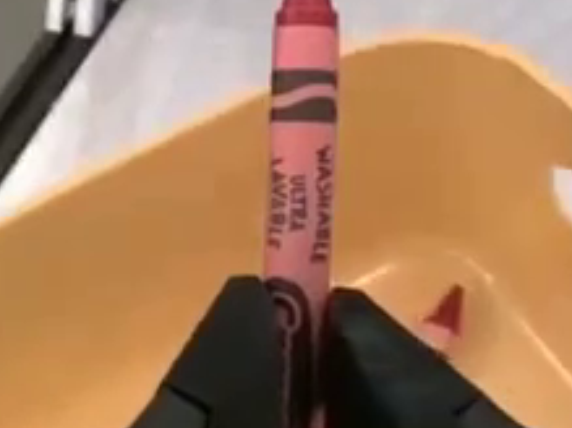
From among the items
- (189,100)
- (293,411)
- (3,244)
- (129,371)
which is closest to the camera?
(293,411)

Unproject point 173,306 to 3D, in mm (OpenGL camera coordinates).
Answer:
(-25, -20, -186)

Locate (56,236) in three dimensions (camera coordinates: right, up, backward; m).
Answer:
(-0.045, -0.004, -0.162)

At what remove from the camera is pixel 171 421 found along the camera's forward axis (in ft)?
0.224

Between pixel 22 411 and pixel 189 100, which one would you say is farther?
pixel 189 100

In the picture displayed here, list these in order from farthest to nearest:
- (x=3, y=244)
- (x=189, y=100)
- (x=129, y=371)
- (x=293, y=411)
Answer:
(x=189, y=100)
(x=129, y=371)
(x=3, y=244)
(x=293, y=411)

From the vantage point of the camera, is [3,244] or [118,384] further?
[118,384]

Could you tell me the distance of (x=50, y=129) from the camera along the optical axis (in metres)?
0.251

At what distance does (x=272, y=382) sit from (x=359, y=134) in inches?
4.15

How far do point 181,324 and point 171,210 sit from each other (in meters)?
0.032

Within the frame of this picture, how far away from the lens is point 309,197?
0.101 metres

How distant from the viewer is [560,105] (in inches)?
5.73

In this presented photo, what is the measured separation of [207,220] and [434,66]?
55 millimetres

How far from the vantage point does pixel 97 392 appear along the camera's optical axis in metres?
0.187

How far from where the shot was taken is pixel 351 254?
0.195m

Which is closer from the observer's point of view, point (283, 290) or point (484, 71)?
point (283, 290)

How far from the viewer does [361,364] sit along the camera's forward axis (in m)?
0.082

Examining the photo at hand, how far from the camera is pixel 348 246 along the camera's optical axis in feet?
0.635

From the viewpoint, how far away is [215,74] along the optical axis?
0.832 feet

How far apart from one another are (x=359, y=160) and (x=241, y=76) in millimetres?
82

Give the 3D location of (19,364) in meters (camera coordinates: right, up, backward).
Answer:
(-0.056, -0.032, -0.175)

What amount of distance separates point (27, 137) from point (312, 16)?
6.61 inches

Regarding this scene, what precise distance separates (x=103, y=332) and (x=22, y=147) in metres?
0.090
